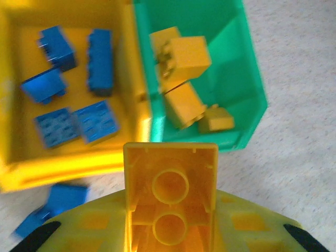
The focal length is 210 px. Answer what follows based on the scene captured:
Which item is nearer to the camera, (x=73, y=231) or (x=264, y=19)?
(x=73, y=231)

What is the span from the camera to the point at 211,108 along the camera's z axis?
25.3cm

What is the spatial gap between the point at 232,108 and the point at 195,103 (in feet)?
0.16

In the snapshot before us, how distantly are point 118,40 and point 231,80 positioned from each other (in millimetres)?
131

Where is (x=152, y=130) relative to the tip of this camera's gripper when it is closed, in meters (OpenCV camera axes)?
(-0.014, -0.030, 0.080)

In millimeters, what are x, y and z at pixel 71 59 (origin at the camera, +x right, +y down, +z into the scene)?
(-98, -68, 207)

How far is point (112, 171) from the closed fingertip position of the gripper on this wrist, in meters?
0.11

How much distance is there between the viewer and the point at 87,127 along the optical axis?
0.18 metres

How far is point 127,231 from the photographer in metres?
0.07

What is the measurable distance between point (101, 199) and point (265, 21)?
1.226ft

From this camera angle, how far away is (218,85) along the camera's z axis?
26.3cm

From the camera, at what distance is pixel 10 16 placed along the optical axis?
19.6cm

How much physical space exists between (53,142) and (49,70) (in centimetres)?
6.7

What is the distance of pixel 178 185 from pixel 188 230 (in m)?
0.02

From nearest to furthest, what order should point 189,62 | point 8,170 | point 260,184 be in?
1. point 8,170
2. point 189,62
3. point 260,184

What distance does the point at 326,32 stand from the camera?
374mm

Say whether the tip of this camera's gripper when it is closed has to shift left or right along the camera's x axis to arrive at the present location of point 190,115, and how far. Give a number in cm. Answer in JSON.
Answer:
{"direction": "right", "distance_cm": 2.3}

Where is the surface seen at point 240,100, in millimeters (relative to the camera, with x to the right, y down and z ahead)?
(81, -28, 226)

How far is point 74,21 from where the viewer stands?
0.22 m

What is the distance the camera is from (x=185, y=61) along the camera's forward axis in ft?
0.64

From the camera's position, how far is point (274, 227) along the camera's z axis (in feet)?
0.20

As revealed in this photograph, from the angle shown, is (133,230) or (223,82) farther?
(223,82)

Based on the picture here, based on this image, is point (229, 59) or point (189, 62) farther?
point (229, 59)

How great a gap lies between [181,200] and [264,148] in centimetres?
24.9

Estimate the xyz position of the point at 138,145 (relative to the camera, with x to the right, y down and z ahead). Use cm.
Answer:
(-1.0, 0.6, 6.8)

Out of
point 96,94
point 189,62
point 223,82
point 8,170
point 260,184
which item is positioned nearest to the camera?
point 8,170

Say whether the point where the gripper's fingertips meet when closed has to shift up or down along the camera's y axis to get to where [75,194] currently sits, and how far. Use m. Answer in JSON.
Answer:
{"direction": "down", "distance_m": 0.027}
